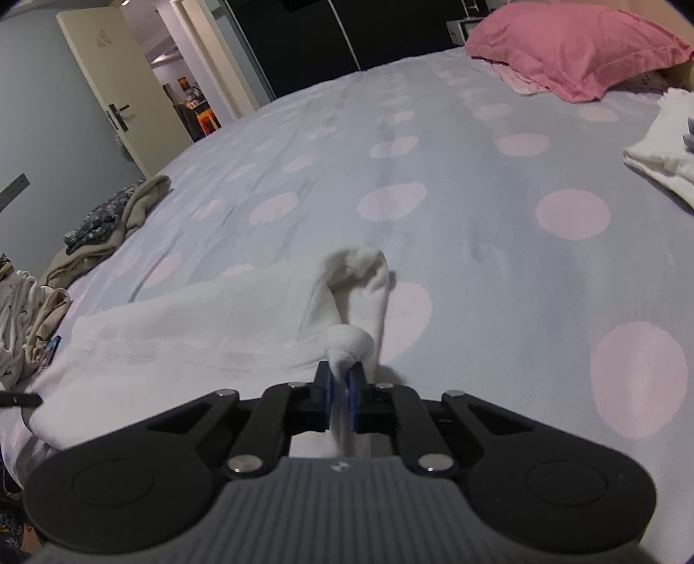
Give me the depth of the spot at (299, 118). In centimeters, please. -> 83.6
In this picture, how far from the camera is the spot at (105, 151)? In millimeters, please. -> 1750
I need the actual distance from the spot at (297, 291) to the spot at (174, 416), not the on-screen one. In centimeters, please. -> 15.1
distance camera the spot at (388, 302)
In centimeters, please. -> 23.1
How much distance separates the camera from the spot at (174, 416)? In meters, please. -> 0.074
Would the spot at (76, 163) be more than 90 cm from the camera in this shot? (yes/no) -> Yes.
